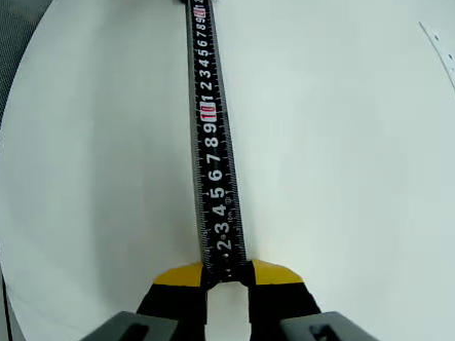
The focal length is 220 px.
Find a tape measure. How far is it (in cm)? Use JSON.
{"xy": [217, 189], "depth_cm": 11.6}
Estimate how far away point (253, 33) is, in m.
0.16
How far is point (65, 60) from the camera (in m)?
0.16
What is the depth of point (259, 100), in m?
0.15
